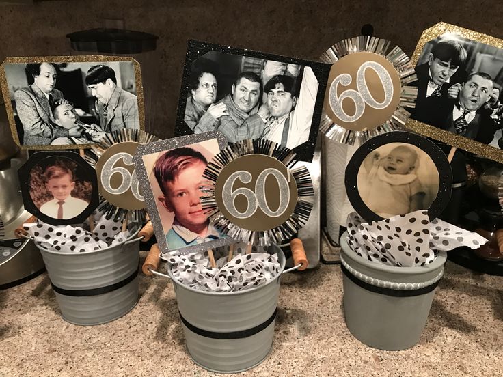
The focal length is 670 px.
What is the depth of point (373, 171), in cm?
89.1
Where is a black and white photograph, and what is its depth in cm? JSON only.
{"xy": [252, 97], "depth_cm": 92.4}
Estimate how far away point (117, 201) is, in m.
0.93
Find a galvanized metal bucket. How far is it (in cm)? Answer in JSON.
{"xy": [229, 323], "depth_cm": 85.0}
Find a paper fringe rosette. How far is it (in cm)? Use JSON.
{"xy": [294, 172], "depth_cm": 86.9}
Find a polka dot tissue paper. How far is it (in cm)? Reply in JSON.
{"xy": [406, 239], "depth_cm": 86.5}
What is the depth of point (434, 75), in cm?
91.3
